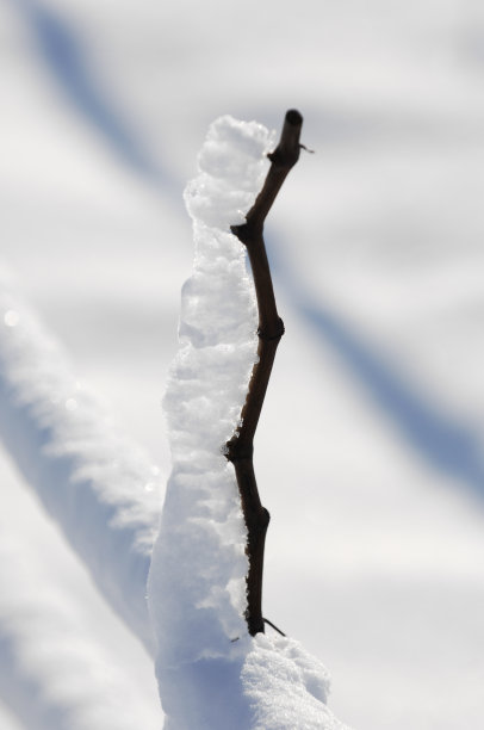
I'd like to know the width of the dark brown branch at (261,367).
0.8 centimetres
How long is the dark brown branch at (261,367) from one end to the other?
22.0 centimetres
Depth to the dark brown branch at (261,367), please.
55.6 centimetres
